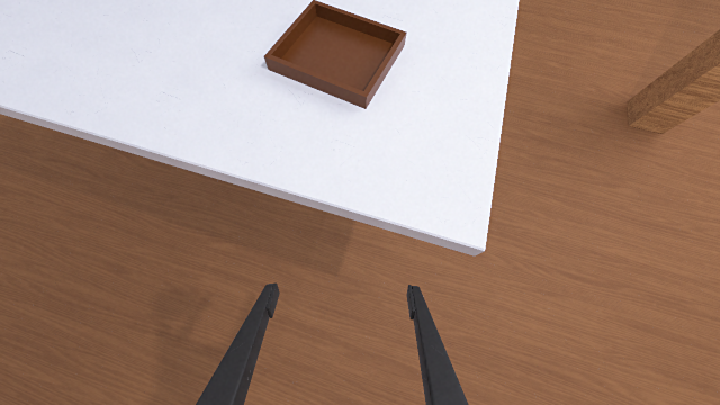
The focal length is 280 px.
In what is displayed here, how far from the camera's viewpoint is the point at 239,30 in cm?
39.0

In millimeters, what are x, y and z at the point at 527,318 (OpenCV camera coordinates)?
(519, 361, 854)

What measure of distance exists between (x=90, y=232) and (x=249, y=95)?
995 mm

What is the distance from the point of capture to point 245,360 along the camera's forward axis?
111 millimetres

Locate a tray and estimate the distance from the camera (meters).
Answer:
(336, 53), 0.373 meters

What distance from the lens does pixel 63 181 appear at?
99.9 centimetres

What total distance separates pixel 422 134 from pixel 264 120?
19.1 cm

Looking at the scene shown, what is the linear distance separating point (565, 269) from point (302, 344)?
882 mm

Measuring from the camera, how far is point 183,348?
2.645 ft

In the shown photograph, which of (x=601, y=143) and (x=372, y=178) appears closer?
(x=372, y=178)

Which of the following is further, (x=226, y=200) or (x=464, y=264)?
(x=226, y=200)

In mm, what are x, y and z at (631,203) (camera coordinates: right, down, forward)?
(997, 2, 1011)

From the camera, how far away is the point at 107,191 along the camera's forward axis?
3.238ft

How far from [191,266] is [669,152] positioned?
6.036ft

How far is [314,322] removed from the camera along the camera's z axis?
0.839 meters

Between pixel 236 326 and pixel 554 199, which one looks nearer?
pixel 236 326

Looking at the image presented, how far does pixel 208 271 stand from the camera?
889 millimetres

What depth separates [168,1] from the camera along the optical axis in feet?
1.348
